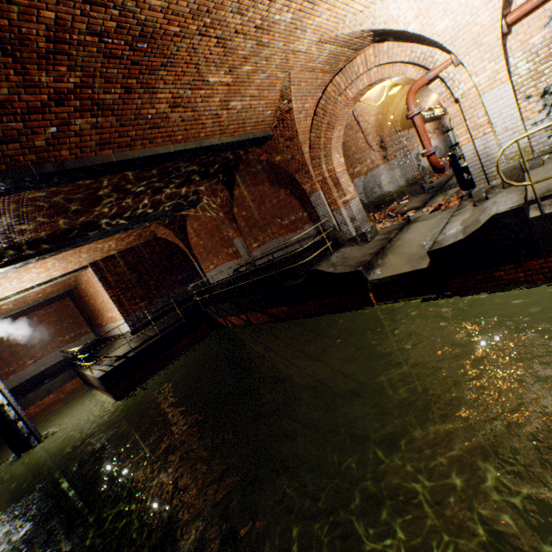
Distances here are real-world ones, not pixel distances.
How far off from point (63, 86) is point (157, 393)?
36.8 feet

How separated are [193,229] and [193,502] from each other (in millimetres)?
12001

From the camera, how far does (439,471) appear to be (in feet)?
21.4

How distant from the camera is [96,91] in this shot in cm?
392

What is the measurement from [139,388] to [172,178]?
8.41 meters

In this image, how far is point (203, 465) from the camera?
10828mm

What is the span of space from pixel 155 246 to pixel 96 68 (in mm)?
12408

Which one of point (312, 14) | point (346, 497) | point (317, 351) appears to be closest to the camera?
point (312, 14)

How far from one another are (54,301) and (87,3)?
22.1 meters

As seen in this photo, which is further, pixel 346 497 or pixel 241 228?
pixel 241 228

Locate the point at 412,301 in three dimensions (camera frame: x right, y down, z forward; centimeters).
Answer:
(326, 61, 659)

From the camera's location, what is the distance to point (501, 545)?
5.08 m

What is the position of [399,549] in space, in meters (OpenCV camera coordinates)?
(2.61, 5.78, 5.83)

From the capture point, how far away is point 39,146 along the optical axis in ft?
13.4

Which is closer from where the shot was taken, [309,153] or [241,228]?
[309,153]

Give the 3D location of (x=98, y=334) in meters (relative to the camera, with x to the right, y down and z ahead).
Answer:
(-12.67, 4.16, 19.73)

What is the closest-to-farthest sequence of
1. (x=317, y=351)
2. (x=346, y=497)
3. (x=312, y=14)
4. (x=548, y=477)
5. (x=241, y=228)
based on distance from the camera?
(x=312, y=14)
(x=548, y=477)
(x=346, y=497)
(x=317, y=351)
(x=241, y=228)

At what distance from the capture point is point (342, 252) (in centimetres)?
874

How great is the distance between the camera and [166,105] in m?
4.93

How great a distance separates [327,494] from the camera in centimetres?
756

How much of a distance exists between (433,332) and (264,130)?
712 centimetres

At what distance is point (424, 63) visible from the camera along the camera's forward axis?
6.23 metres

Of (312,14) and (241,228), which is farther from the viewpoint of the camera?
(241,228)
